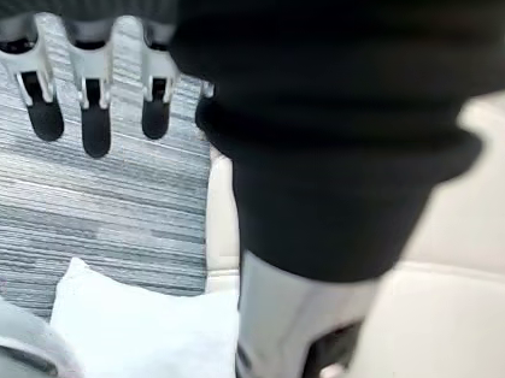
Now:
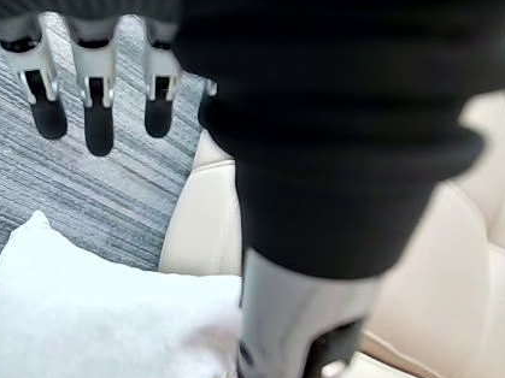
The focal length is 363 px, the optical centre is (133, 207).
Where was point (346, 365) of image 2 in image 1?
on the gripper
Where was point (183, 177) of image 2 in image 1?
[203, 267]
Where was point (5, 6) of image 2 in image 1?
on the gripper
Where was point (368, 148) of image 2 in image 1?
on the gripper
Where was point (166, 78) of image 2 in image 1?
on the gripper
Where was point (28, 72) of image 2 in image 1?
on the gripper
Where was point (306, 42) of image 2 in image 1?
on the gripper
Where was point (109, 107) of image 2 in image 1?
on the gripper
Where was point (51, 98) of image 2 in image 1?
on the gripper
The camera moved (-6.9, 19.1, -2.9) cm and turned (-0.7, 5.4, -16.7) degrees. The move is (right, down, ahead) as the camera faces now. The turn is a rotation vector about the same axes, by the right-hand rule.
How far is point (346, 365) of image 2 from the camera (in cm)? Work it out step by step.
Match in image 1: it moves with the camera, so can't triangulate
Depth ≈ 7.8 cm
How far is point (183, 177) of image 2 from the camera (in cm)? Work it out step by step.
Match in image 1: (203, 267)
Lens distortion: small
Without the rotation = (203, 267) rotated by (0.7, -5.4, 16.7) degrees = (149, 274)
Disparity in y = 274 - 177 = 97 px
Pixels from centre = 274 - 207 = 67 px
Depth = (focal length * move down - pixels from centre * move ahead) / disparity = (363 * 19.1 - 67 * (-2.9)) / 97 = (6933.3 - (-194.3)) / 97 = 7127.6 / 97 = 73.5 cm
